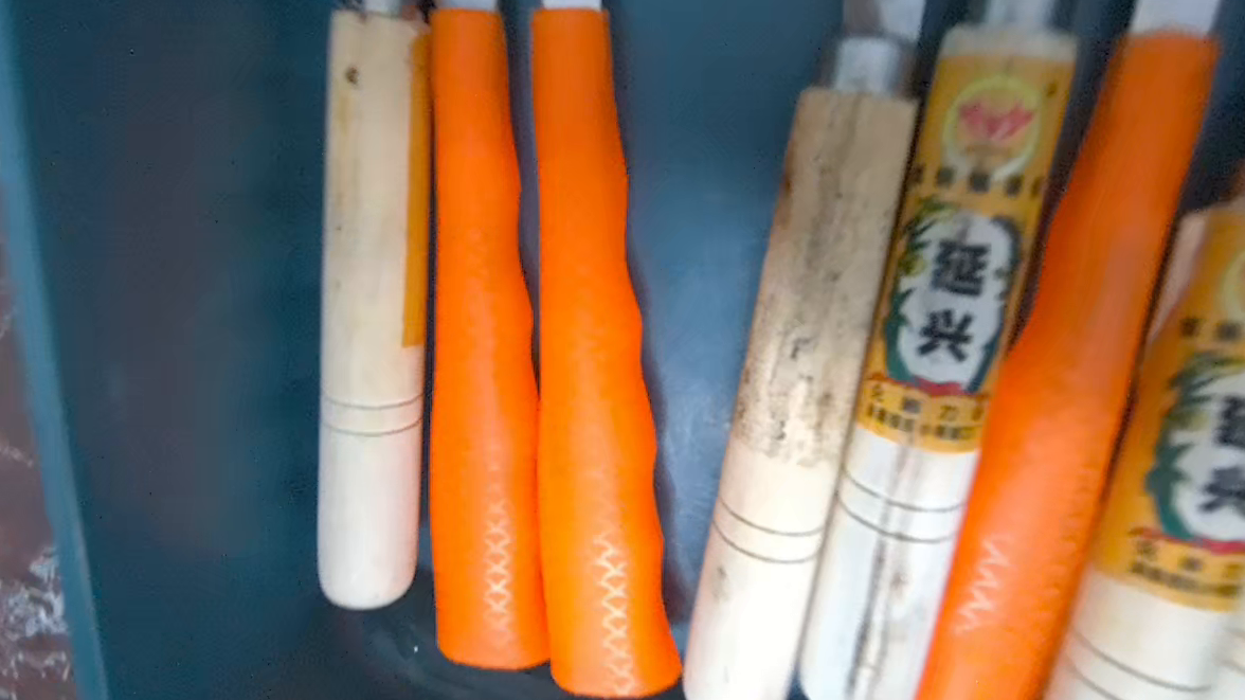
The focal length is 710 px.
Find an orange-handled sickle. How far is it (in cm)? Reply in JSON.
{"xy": [596, 429], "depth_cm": 15.9}
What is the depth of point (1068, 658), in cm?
14.0
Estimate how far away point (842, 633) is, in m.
0.14
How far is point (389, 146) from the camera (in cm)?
14.8
